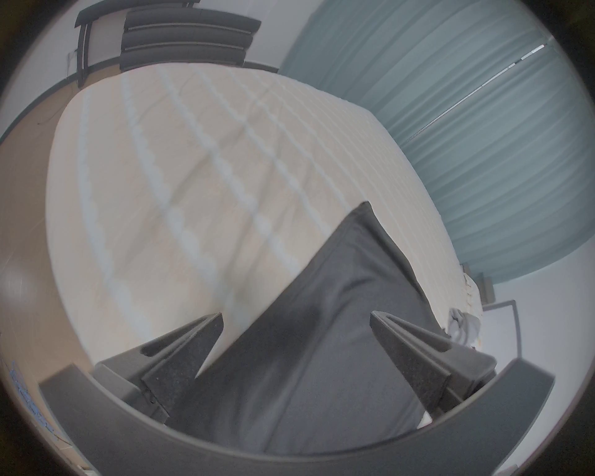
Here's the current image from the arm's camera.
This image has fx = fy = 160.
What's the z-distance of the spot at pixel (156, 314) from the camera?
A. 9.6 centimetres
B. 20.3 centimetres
A
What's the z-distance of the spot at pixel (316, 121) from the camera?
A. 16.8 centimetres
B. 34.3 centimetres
B
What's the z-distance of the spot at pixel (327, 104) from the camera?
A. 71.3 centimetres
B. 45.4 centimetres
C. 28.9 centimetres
B
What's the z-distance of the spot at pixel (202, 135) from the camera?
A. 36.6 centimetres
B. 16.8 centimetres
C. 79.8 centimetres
B
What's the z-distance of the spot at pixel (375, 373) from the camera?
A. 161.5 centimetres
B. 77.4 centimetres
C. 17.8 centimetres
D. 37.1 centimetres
C
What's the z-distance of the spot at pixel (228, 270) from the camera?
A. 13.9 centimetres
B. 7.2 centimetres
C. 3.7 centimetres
A
